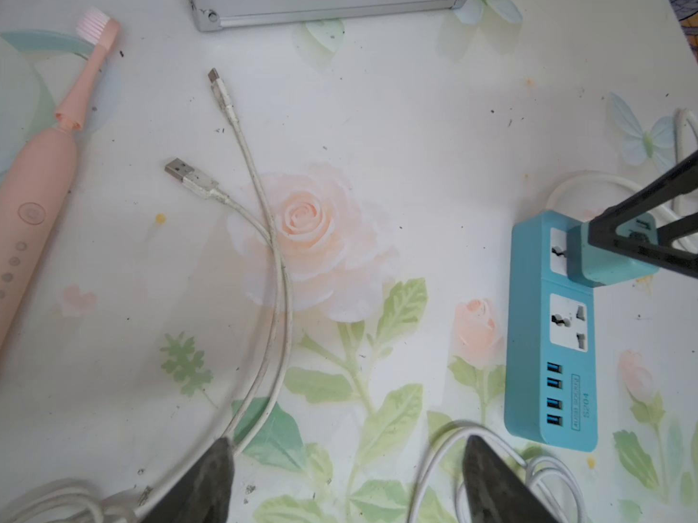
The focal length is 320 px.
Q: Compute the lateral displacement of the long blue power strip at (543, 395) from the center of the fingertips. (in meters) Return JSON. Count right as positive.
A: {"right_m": 0.128}
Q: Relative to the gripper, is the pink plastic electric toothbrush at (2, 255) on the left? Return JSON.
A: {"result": true}
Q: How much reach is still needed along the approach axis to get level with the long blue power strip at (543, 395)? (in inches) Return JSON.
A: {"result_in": 3.7}
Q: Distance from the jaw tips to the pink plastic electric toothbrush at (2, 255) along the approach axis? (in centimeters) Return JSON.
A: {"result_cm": 8.4}
